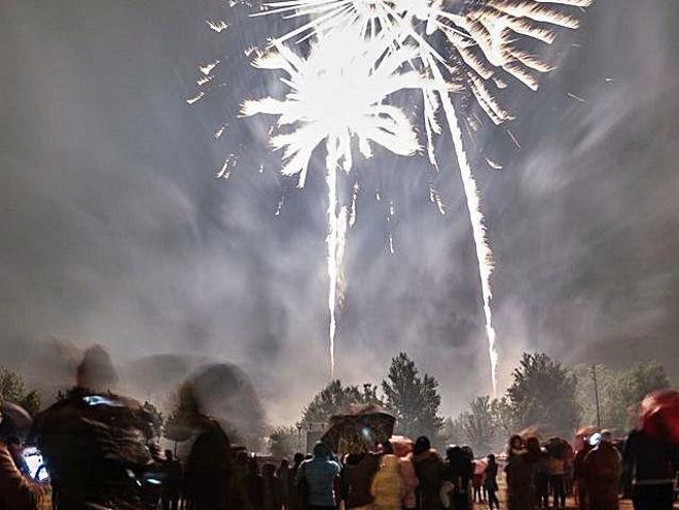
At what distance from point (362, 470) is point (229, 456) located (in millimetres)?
1900

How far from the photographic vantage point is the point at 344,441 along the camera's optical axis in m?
19.0

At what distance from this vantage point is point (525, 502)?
9.89 m

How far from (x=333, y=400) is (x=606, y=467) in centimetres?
5629

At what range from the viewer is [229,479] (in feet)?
18.9

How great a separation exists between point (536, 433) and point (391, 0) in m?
10.7

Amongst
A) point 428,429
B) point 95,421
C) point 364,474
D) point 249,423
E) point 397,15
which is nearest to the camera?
point 95,421

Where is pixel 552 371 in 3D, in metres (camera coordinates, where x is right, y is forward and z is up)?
(15.49, 58.28, -8.44)

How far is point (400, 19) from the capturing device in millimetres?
17730

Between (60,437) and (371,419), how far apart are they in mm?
15657

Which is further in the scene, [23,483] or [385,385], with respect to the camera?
[385,385]

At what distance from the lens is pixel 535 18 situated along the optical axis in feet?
52.7

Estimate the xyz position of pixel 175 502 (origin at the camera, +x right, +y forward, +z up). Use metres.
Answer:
(-1.75, 8.51, -2.63)

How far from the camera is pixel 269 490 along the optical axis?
1365 cm

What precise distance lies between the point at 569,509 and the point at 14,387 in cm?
2275

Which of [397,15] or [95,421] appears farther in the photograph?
[397,15]

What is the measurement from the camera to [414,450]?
8.38 metres

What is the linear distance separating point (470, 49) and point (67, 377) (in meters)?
14.1

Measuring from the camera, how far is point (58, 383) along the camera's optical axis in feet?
23.7

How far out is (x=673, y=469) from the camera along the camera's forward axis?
6878mm

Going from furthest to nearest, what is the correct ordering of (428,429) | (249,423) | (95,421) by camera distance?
1. (428,429)
2. (249,423)
3. (95,421)

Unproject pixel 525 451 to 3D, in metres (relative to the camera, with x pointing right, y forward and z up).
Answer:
(2.28, 9.84, -2.41)
